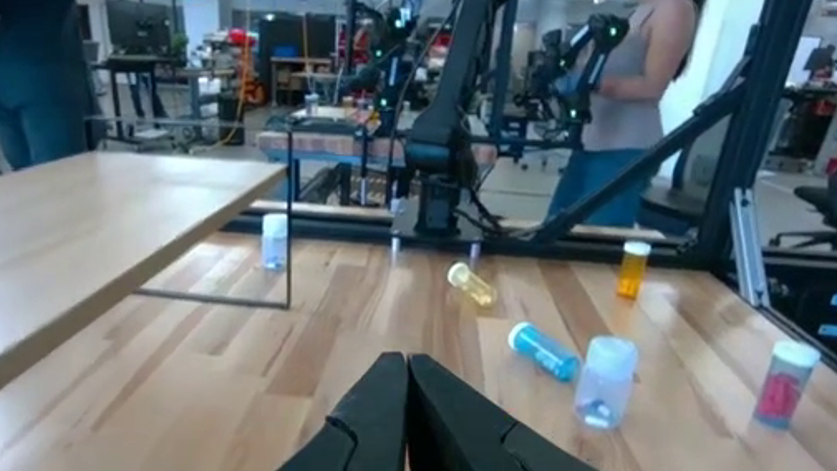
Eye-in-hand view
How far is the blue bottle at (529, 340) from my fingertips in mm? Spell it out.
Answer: Three hundred ninety-three millimetres.
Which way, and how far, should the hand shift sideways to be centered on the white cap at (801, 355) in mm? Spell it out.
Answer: Right: two hundred ninety-nine millimetres.
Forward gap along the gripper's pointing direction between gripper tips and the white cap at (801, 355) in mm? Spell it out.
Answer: Two hundred forty-three millimetres.
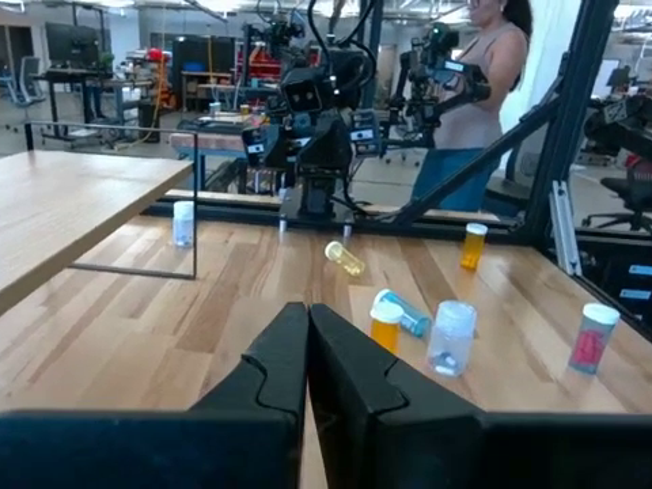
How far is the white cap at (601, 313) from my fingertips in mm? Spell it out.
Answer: Four hundred three millimetres.
